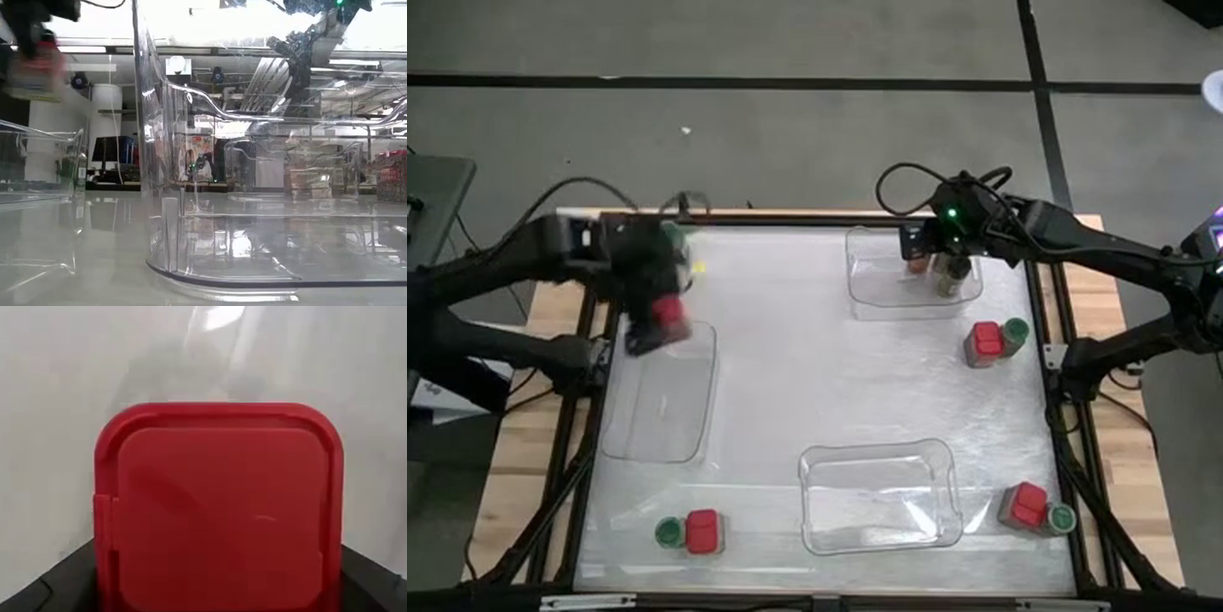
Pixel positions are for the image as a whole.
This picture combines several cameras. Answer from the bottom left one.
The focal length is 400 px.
**Could you check which is nearer to the camera, the surface at (21, 425) or the surface at (275, 482)?**
the surface at (275, 482)

**how far behind the surface at (332, 611), depth-wise, is the surface at (73, 464)? A rough figure will do.**
roughly 22 cm

**What's the distance to the red square-topped spice container at (219, 521) from the camera position? A rough figure will do.**
roughly 7 cm

**How far from the camera would you say the surface at (129, 462) is? A rough figure will do.**
roughly 7 cm

**Depth check: which is nearer the camera, the square lid at (332, 563) or the surface at (127, 321)?**
the square lid at (332, 563)

**So is the surface at (69, 411) further from the camera than 14 cm, would you say? Answer yes or no.**
yes

**dist the red square-topped spice container at (219, 521) to the square lid at (332, 563)? A rough figure will do.**
roughly 2 cm

